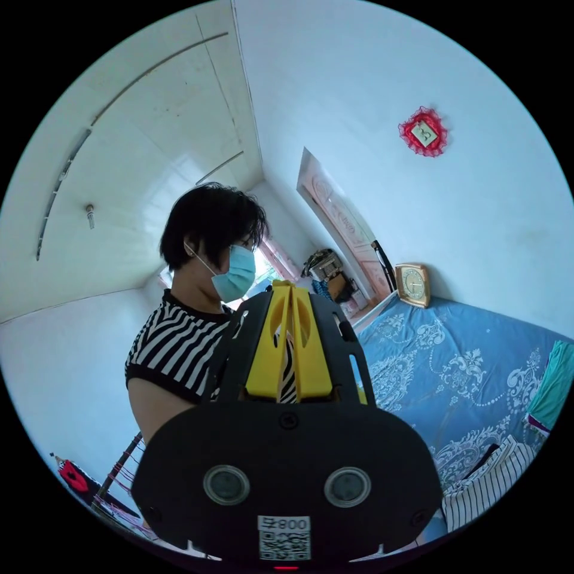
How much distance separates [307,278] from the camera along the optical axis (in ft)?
13.21

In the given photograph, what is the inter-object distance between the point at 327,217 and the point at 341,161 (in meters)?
1.39

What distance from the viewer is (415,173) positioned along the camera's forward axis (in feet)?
2.06

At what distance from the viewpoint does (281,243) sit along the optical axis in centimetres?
384.7

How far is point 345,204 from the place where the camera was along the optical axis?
167.0 cm

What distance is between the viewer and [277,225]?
3729mm

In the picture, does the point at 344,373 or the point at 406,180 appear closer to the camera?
the point at 344,373

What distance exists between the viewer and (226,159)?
7.038 ft

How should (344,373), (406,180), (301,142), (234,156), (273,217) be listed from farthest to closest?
(273,217) → (234,156) → (301,142) → (406,180) → (344,373)

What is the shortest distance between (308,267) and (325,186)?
1.79m

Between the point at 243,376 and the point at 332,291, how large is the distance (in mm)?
3453

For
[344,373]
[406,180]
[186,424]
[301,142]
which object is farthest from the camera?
[301,142]

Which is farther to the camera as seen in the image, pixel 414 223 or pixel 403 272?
pixel 403 272

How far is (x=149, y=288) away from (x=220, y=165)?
345.6cm

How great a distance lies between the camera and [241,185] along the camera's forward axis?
311.9 cm

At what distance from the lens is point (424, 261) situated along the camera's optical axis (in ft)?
3.62

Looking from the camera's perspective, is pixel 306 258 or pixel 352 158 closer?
pixel 352 158

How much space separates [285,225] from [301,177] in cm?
182.0

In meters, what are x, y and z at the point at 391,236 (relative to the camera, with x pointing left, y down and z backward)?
(-0.910, -0.482, -1.283)

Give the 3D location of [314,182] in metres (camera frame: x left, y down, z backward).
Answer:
(-0.307, -1.367, -1.853)

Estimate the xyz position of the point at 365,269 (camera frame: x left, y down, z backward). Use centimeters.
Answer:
(-131.4, -36.0, -273.9)

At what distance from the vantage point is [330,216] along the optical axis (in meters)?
2.29

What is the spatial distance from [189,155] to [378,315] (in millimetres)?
3206
